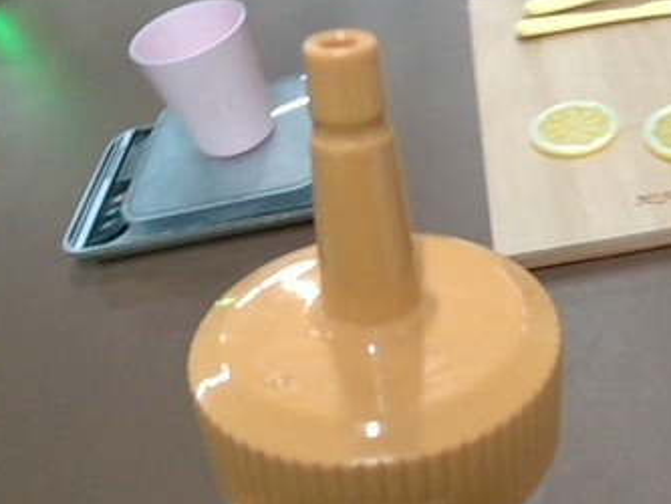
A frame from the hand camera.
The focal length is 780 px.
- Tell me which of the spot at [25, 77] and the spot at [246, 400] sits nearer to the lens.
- The spot at [246, 400] is nearer the lens.
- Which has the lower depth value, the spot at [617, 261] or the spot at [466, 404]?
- Pretty sure it's the spot at [466, 404].
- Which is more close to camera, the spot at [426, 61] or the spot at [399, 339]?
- The spot at [399, 339] is nearer the lens.
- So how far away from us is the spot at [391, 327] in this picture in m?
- The camera is 0.102 m from the spot at [391, 327].
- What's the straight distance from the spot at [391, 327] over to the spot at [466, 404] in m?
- Somewhere around 0.015 m.
